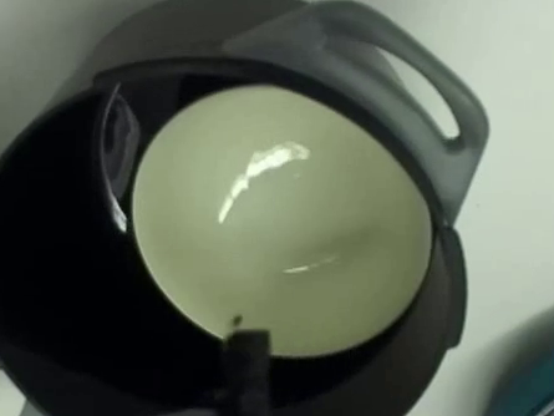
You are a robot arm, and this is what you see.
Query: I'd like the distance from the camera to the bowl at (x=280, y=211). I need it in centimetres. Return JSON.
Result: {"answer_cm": 26.6}
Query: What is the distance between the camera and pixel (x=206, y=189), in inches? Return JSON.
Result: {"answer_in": 10.2}
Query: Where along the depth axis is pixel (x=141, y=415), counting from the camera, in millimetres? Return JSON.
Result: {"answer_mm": 246}
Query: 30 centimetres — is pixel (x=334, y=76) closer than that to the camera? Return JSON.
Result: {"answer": true}
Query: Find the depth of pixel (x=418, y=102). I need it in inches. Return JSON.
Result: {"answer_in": 7.7}
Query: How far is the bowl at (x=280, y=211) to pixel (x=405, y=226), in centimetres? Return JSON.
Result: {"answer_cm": 3.8}
